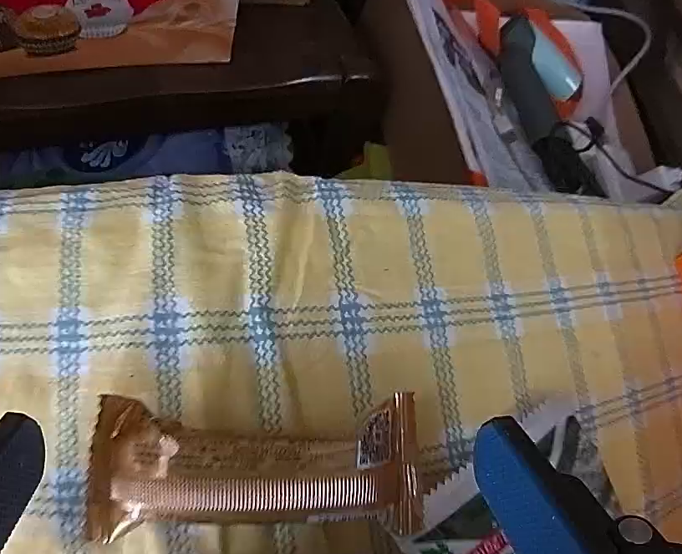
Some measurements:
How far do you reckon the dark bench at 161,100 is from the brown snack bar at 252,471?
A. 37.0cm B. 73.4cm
A
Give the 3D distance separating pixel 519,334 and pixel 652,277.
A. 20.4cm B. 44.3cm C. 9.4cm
C
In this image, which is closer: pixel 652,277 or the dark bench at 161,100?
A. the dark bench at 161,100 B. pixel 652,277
B
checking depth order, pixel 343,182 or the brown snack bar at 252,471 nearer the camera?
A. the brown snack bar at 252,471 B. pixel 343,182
A
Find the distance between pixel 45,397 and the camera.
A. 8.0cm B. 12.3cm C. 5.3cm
B
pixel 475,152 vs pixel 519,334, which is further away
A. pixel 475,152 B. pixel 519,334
A
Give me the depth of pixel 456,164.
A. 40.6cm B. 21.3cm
A
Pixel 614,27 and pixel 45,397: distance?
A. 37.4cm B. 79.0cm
B
